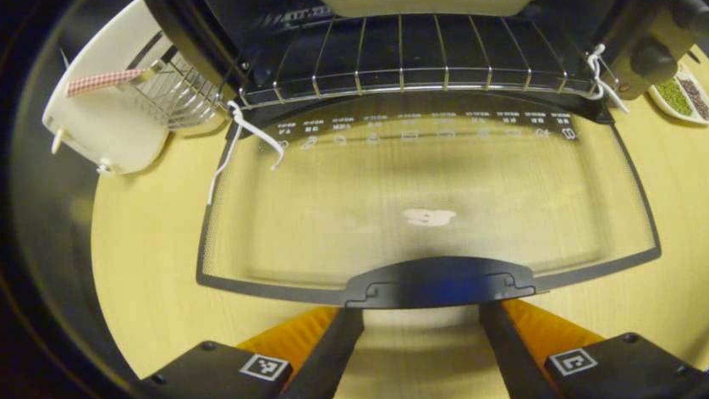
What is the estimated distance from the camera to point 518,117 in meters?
0.171

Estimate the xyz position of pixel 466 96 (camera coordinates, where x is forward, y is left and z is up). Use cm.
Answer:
(18.7, -8.7, 9.4)

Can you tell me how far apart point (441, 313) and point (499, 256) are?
0.056m

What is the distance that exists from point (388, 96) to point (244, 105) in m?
0.114

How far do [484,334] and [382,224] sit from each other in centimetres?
10.7

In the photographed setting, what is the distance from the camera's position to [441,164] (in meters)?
0.177

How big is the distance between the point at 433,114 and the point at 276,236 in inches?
6.16

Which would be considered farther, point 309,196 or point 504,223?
point 309,196

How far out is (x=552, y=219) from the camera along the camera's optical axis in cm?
14.6

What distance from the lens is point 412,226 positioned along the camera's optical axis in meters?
0.171

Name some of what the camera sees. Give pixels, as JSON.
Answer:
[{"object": "wire rack", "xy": [414, 57]}, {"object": "curved handle", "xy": [437, 282]}]

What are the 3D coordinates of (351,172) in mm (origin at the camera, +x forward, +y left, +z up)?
(191, 2, 22)

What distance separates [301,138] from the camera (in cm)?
20.9

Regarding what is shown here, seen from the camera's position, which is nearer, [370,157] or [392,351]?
[392,351]

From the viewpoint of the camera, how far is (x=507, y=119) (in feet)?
0.569

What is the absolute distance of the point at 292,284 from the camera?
0.178 metres

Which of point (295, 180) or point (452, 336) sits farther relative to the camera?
point (295, 180)

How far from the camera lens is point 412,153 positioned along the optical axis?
0.184 meters
